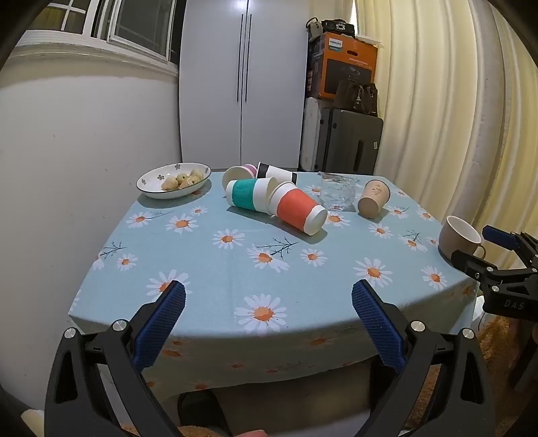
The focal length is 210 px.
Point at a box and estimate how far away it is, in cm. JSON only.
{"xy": [337, 58], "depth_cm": 102.8}
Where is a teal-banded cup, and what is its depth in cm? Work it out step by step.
Location: (243, 193)
Endpoints: (247, 208), (253, 179)
Apparent size = √((253 − 247)² + (208 − 179)²) = 30 px
True size ≈ 5.9 cm
Distance from the camera = focal length × true size / apparent size = 210 × 5.9 / 30 = 41.3 cm
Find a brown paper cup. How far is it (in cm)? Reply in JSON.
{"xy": [376, 195], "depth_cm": 40.9}
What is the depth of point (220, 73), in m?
1.23
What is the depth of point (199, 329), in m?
0.20
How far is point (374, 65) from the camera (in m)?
1.04
